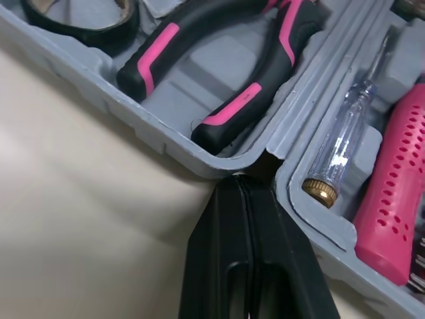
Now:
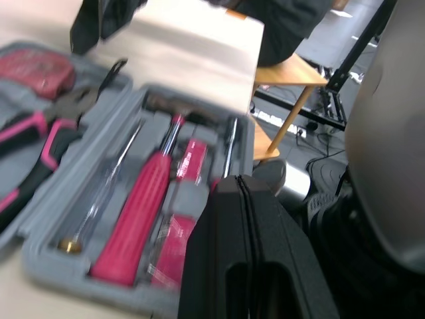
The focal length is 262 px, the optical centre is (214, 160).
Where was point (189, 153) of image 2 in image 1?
out of view
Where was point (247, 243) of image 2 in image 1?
on the gripper
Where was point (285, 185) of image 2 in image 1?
out of view
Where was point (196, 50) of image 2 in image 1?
out of view
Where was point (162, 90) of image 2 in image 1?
out of view
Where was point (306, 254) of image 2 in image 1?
on the gripper
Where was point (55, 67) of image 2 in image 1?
out of view
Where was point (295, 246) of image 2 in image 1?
on the gripper
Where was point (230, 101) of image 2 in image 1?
out of view
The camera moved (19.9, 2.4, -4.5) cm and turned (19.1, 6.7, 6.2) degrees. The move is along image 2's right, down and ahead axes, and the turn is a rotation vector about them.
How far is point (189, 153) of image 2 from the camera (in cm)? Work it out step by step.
Same point in image 1: out of view, so can't triangulate
Depth by eye ≈ 21.3 cm
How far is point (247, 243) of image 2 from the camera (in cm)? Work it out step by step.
Same point in image 1: it moves with the camera, so can't triangulate
Depth by eye ≈ 6.2 cm
